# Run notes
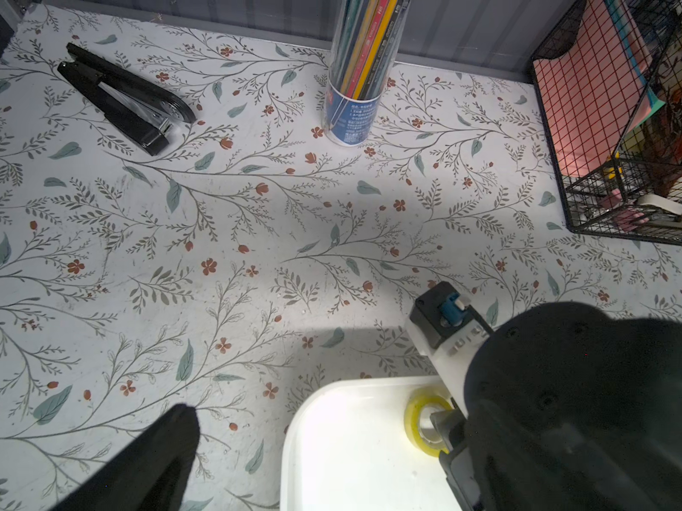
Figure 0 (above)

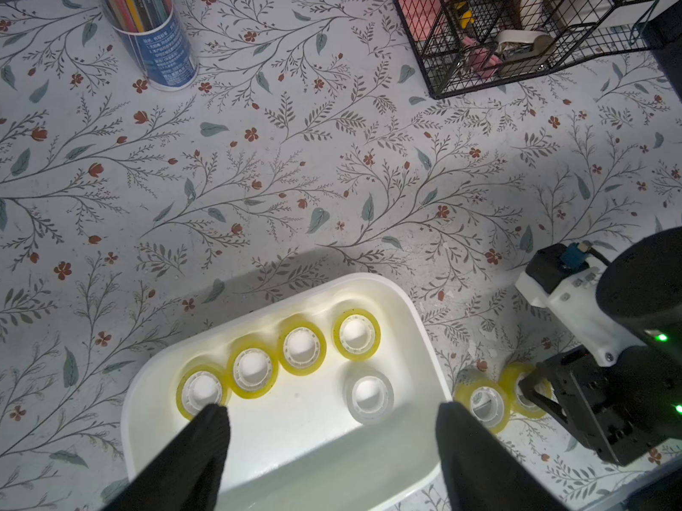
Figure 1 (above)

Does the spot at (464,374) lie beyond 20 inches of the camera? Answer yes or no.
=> no
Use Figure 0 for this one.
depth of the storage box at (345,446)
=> about 10.6 inches
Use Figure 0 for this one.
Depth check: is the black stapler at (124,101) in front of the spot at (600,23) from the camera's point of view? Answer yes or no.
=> yes
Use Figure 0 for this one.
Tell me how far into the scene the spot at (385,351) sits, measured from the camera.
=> about 12.1 inches
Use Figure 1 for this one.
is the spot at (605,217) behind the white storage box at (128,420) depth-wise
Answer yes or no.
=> yes
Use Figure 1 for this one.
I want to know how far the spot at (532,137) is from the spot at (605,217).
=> about 5.2 inches
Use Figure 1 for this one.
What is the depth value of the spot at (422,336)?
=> about 9.8 inches
